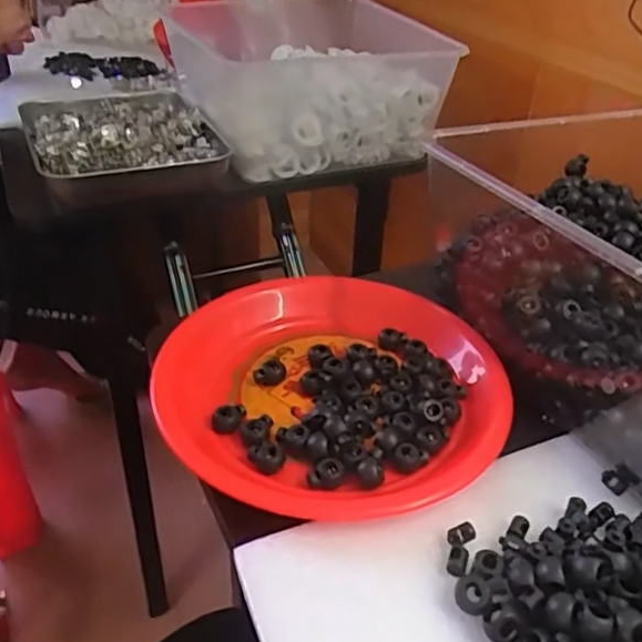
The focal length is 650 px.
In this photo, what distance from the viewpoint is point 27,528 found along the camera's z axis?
1240 mm

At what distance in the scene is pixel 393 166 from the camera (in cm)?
79.7

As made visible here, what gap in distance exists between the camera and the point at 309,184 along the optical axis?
77.3 centimetres

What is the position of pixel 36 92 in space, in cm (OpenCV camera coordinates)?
(-43.4, -34.9, 99.6)

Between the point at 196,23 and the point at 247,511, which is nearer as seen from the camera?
the point at 247,511

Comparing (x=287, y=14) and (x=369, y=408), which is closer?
(x=369, y=408)

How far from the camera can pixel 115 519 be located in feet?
4.179

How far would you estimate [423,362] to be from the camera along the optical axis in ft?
1.537

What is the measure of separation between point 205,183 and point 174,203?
47 mm

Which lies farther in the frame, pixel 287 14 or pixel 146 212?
pixel 287 14

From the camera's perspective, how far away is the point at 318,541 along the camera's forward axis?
1.142 ft

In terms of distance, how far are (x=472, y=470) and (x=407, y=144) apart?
520mm

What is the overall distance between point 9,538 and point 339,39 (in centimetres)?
100.7

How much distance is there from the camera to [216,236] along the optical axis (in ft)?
2.756

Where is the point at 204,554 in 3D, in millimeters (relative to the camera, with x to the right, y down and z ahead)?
(-204, 410, 1182)

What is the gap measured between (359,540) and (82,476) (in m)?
1.109

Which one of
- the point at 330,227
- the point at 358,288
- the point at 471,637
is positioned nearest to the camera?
the point at 471,637

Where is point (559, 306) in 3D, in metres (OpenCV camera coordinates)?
(0.157, -0.010, 0.422)

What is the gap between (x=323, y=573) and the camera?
1.095ft

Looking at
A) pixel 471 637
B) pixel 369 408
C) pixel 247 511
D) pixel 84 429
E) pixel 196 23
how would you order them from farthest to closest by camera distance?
pixel 84 429
pixel 196 23
pixel 369 408
pixel 247 511
pixel 471 637

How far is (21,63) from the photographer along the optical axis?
1.043 meters

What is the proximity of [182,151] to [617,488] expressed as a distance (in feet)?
1.814

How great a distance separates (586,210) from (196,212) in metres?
0.454
